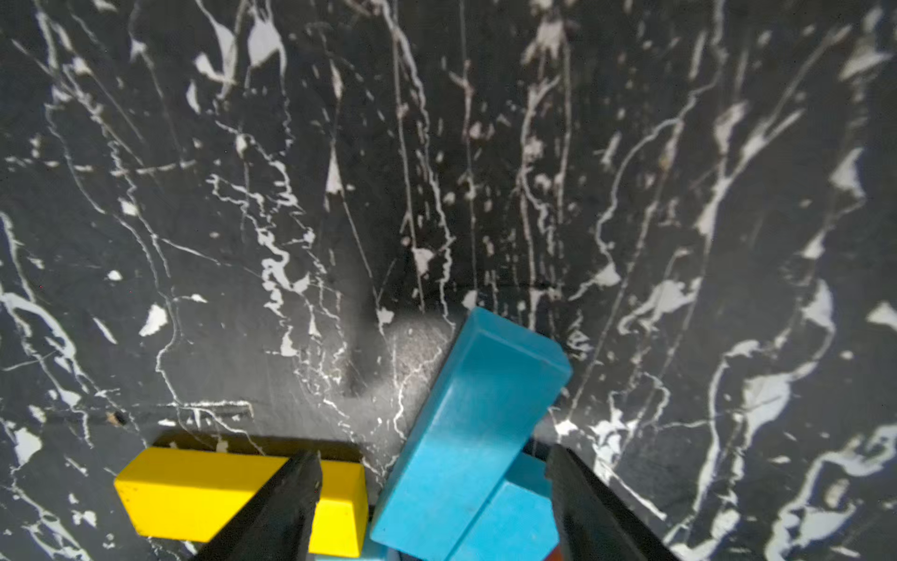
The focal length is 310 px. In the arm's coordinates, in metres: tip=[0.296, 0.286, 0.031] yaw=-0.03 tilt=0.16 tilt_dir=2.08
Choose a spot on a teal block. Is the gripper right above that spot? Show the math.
Teal block: at (466, 427)
Where the gripper would land: (440, 452)
Offset right in the image ~ 0.008 m
Offset up in the image ~ 0.009 m
Image right, in the arm's axes = (cos(yaw), sin(yaw)) = (cos(-0.03), sin(-0.03)) = (1.000, -0.030)
Image up, in the arm's axes = (-sin(yaw), cos(yaw)) = (0.030, 1.000)
Move = offset right * image right + offset up * image up = 0.008 * (1.000, -0.030) + 0.009 * (0.030, 1.000) = (0.008, 0.009) m
New position = tip + move = (0.296, 0.286) + (0.008, 0.009) = (0.304, 0.295) m
Length of the move = sqrt(0.008**2 + 0.009**2) = 0.012 m
Lined up (within 0.02 m)? 0.012 < 0.02, so yes
